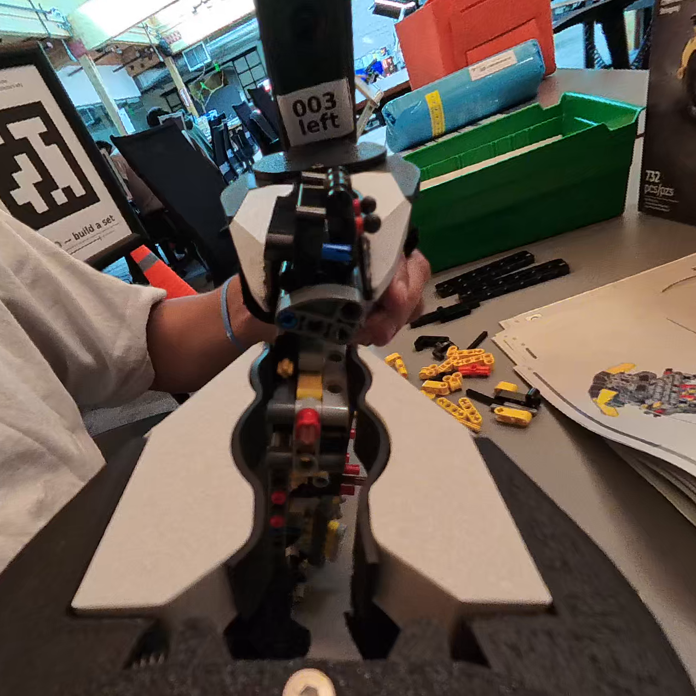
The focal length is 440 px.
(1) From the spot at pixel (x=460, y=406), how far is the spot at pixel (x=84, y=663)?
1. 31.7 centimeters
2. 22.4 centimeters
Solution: 1. 31.7 centimeters
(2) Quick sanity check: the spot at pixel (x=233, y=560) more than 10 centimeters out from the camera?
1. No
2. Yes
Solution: 1. No
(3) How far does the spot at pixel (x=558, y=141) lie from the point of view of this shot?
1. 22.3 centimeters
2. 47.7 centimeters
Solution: 2. 47.7 centimeters
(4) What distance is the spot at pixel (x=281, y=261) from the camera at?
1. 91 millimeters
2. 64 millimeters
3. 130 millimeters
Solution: 3. 130 millimeters
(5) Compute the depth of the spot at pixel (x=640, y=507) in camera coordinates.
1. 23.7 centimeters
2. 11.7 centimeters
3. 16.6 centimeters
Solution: 1. 23.7 centimeters
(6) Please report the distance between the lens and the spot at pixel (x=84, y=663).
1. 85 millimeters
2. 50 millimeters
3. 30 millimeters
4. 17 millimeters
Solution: 2. 50 millimeters
